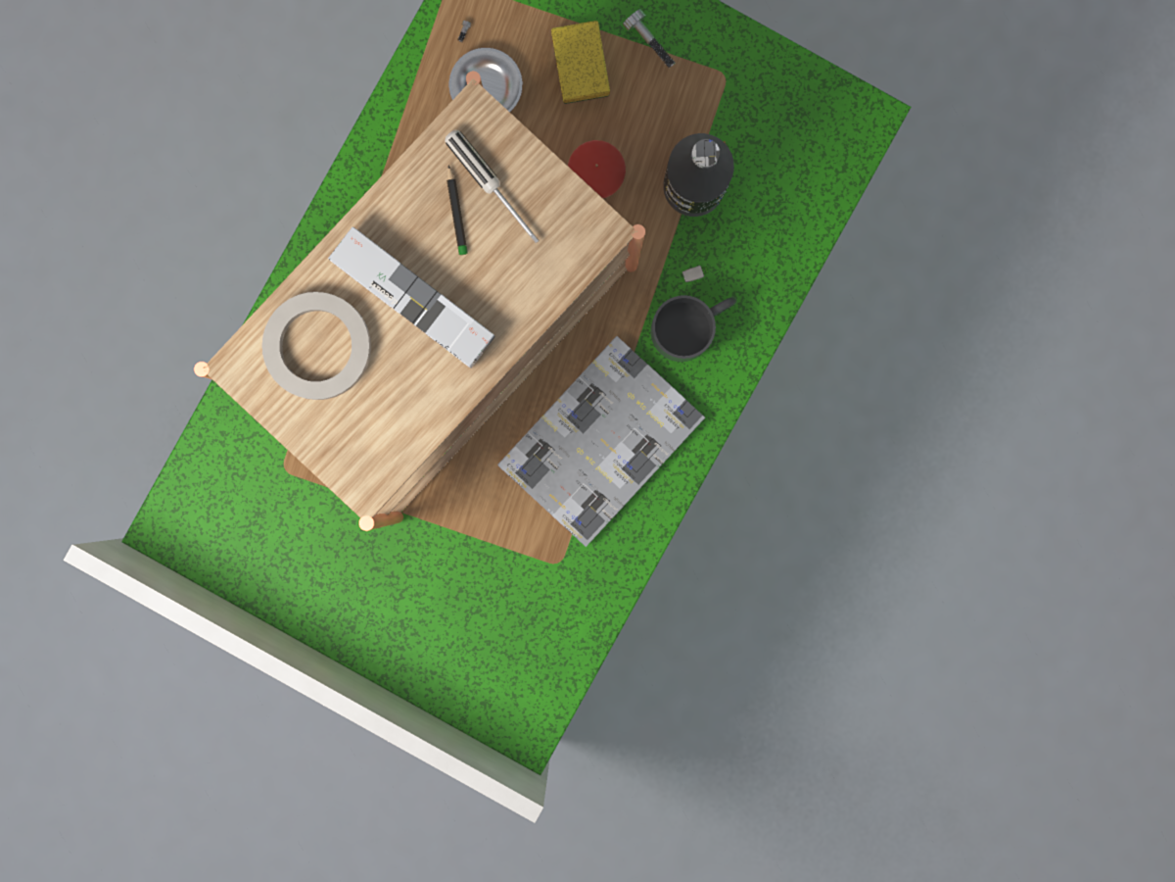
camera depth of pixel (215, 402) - 2.96 m
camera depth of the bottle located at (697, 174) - 2.73 m
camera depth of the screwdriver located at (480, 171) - 2.54 m
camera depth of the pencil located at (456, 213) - 2.55 m
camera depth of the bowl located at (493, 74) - 2.96 m
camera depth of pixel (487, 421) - 2.96 m
